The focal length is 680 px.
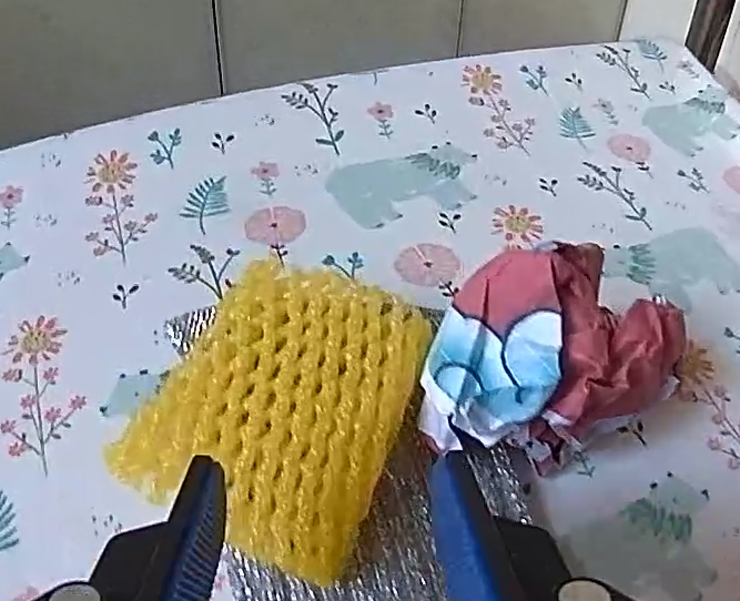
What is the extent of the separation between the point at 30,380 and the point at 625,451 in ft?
0.613

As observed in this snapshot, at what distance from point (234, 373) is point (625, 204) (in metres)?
0.188

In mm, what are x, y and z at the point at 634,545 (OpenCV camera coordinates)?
(75, 69, 175)

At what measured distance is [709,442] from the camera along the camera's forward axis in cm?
19.8

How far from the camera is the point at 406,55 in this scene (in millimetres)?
1034

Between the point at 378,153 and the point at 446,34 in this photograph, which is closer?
the point at 378,153

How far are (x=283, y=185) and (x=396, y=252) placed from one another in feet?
0.182

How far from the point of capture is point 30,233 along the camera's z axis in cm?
24.0

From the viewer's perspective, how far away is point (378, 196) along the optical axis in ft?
0.870

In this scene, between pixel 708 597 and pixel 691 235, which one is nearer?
pixel 708 597

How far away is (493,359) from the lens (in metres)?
0.160

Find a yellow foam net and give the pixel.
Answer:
(279, 420)

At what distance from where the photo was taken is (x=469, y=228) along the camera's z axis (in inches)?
10.10

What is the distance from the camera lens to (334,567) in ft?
0.495

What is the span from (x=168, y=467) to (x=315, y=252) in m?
0.110

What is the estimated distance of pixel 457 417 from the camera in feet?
0.528

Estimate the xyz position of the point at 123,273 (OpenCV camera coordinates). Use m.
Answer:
(-0.087, -0.010, 0.231)

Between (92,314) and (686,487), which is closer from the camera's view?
(686,487)
